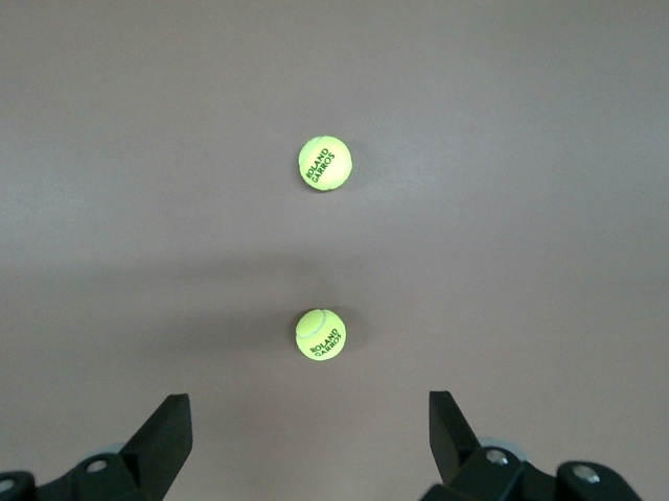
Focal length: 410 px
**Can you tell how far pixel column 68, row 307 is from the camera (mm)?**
about 571 mm

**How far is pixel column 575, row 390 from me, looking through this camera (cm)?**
about 58.8 cm

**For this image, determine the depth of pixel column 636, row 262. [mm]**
about 568 mm

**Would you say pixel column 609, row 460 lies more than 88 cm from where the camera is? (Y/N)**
N

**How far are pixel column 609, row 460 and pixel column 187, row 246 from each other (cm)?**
about 69.6 cm

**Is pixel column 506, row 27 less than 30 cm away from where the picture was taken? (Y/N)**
N

